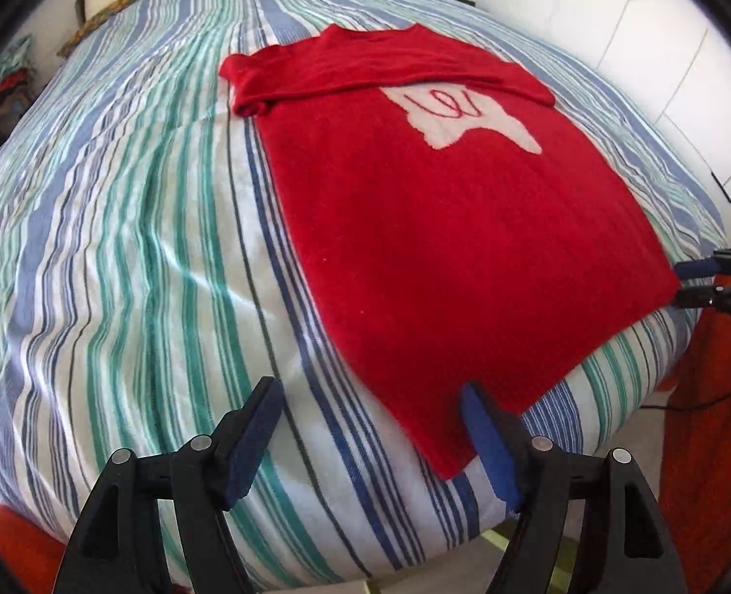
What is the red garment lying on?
It is lying on a striped sheet.

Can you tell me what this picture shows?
It shows a red garment with a pale patch laid on white fabric with blue and green stripes, with black grippers with blue pads in the foreground and part of another at the right edge.

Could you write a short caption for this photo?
Black and blue grippers reach toward a red garment spread out on striped fabric.

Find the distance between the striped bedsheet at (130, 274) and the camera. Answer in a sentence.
The estimated depth of the striped bedsheet at (130, 274) from the camera is 14.4 centimetres.

